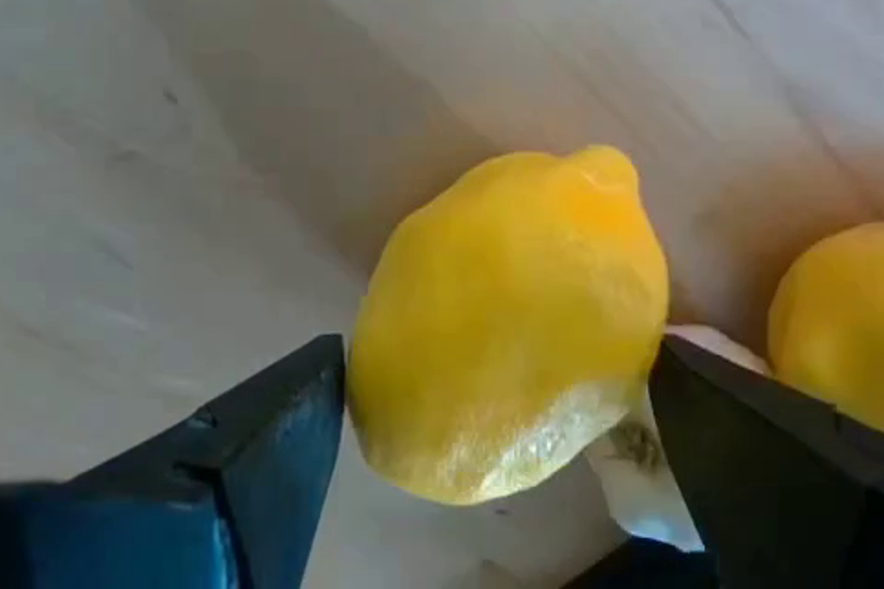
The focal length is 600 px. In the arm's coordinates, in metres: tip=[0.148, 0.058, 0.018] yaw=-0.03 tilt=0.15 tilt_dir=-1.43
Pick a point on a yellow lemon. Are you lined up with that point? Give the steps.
Yellow lemon: at (515, 308)
Spot straight below the gripper: (511, 360)
Offset right in the image ≈ -0.002 m
Offset up in the image ≈ 0.020 m
Image right, in the arm's axes = (cos(yaw), sin(yaw)) = (cos(-0.03), sin(-0.03)) = (1.000, -0.030)
Image up, in the arm's axes = (-sin(yaw), cos(yaw)) = (0.030, 1.000)
Move = offset right × image right + offset up × image up = -0.002 × (1.000, -0.030) + 0.020 × (0.030, 1.000) = (-0.001, 0.020) m
Target = tip + move = (0.148, 0.058) + (-0.001, 0.020) = (0.147, 0.078) m
Length of the move = √((-0.001)² + 0.020²) = 0.02002 m
Lined up (within 0.02 m)? 0.02002 ≥ 0.02, so no
